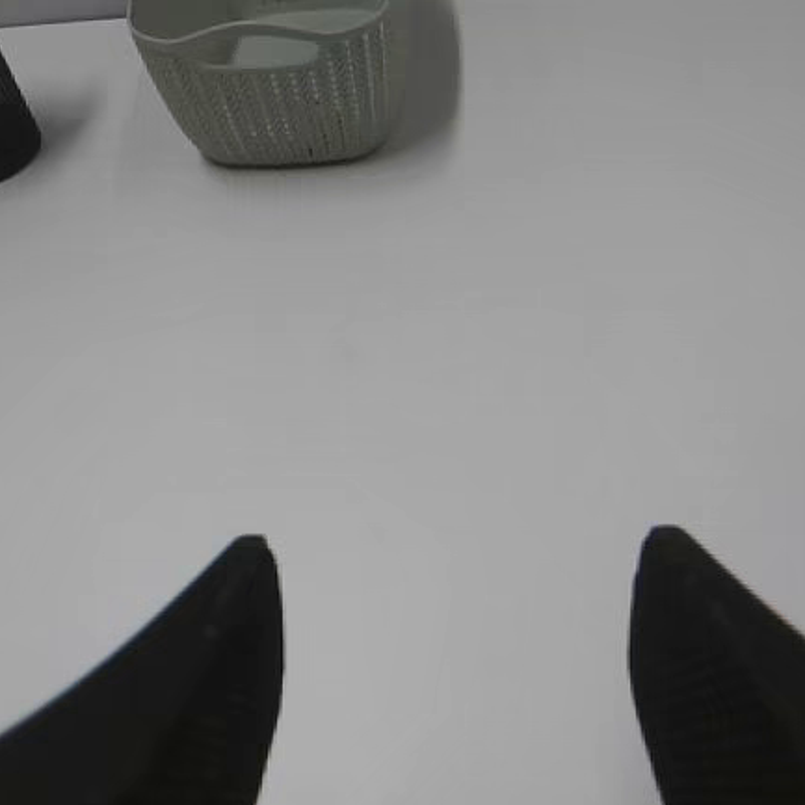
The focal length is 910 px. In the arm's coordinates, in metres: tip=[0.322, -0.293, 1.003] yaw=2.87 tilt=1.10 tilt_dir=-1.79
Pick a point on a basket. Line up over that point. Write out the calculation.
Basket: pixel (287, 86)
Going straight down, the gripper lands: below the image
Gap right in the image ~ -0.100 m
Gap up in the image ~ 0.386 m
Image right, in the arm's axes = (cos(yaw), sin(yaw)) = (cos(2.87), sin(2.87)) = (-0.963, 0.268)
Image up, in the arm's axes = (-sin(yaw), cos(yaw)) = (-0.268, -0.963)
Move = gap right * image right + gap up * image up = -0.100 * (-0.963, 0.268) + 0.386 * (-0.268, -0.963) = (-0.007, -0.399) m
Goal = tip + move = (0.322, -0.293) + (-0.007, -0.399) = (0.315, -0.692) m
Distance to move = sqrt((-0.007)**2 + (-0.399)**2) = 0.399 m
Lined up before moving (within 0.02 m)? 0.399 >= 0.02, so no
